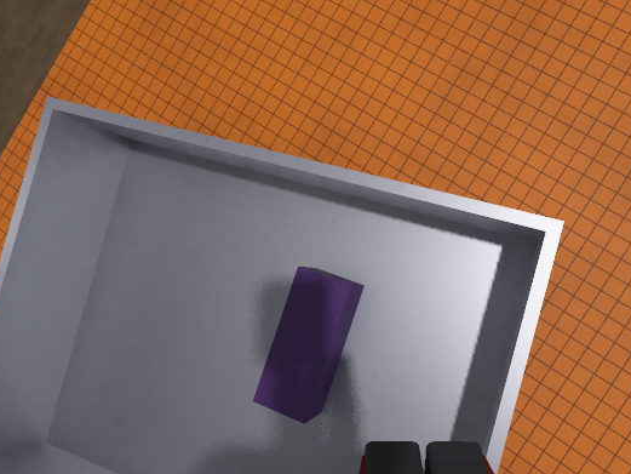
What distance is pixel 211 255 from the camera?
0.398 meters

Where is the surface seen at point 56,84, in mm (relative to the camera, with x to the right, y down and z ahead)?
(-185, -109, 448)

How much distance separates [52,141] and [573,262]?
300mm

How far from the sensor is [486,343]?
34.4 centimetres

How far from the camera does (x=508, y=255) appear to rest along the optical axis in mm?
344

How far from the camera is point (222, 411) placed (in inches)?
15.26

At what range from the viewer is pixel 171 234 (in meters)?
0.408

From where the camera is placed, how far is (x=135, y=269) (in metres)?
0.413

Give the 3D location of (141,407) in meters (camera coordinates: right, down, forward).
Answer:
(-0.112, 0.109, 0.404)

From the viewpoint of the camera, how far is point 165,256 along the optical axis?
1.337 feet

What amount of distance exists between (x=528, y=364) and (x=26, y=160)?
365 millimetres

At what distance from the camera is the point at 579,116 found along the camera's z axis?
1.117 ft

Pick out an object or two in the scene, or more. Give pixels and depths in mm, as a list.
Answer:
- block (308, 343): 340 mm
- bin (191, 313): 399 mm
